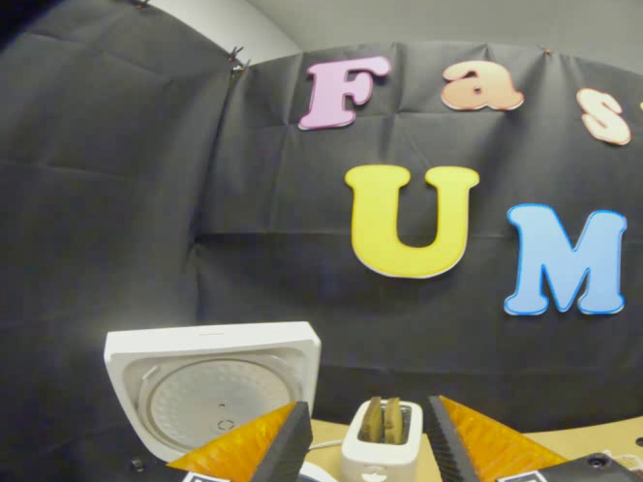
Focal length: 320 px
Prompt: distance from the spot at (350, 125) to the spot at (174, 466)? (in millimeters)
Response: Best guess: 969 mm.

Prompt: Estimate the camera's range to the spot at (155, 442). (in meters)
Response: About 0.282 m.

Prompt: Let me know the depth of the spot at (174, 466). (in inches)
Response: Depth: 2.9 in.

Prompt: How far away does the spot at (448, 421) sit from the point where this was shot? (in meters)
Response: The depth is 0.103 m.

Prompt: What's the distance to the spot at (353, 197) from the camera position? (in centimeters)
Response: Roughly 83.7 cm.

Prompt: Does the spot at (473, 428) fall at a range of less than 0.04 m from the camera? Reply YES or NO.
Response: NO

